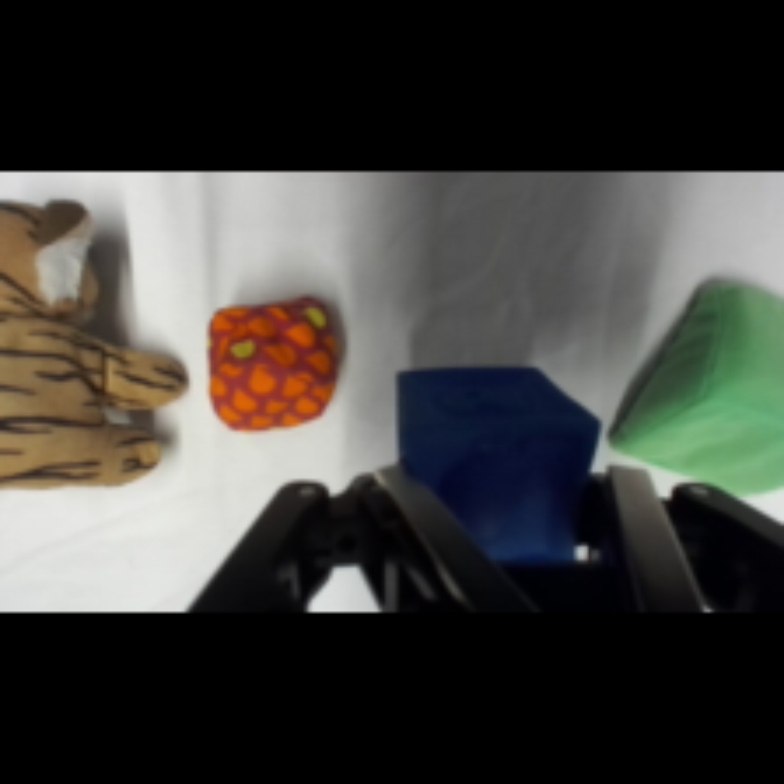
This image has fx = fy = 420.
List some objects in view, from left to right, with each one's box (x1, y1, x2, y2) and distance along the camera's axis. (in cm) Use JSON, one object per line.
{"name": "striped tiger plush toy", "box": [0, 203, 186, 490], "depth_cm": 18.2}
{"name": "orange patterned bean bag", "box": [210, 298, 336, 430], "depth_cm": 17.3}
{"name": "green cube", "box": [609, 284, 784, 497], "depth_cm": 18.3}

